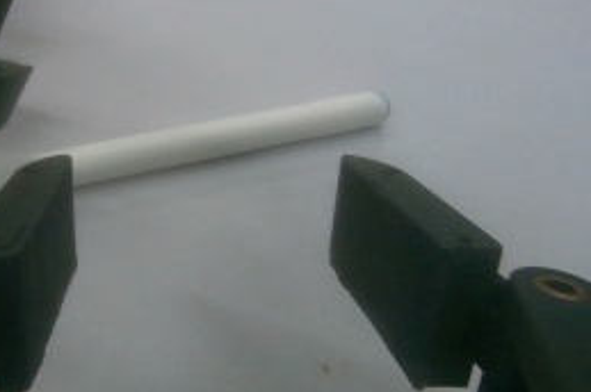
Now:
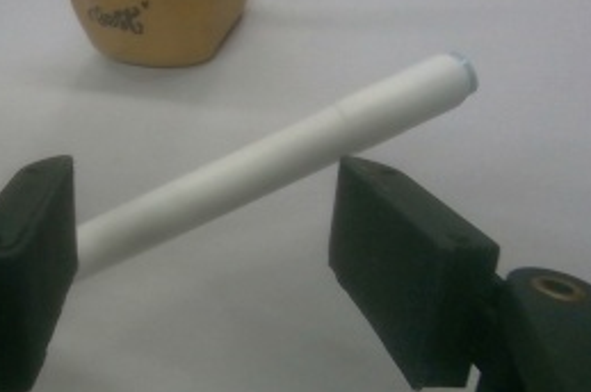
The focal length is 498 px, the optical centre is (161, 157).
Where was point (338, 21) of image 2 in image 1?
out of view
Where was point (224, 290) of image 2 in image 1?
out of view
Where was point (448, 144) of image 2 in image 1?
[163, 91]
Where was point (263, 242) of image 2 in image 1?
out of view
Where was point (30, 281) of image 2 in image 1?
on the gripper
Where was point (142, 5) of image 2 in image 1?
out of view
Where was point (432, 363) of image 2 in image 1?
on the gripper
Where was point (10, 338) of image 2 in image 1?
on the gripper
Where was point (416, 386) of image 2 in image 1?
on the gripper
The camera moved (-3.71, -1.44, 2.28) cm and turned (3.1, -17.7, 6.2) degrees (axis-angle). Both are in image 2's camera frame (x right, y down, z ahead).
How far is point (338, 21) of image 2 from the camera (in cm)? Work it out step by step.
Same point in image 1: out of view, so can't triangulate
Depth by eye ≈ 22.5 cm
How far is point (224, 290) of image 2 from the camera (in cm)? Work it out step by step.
Same point in image 1: out of view, so can't triangulate
Depth by eye ≈ 15.5 cm
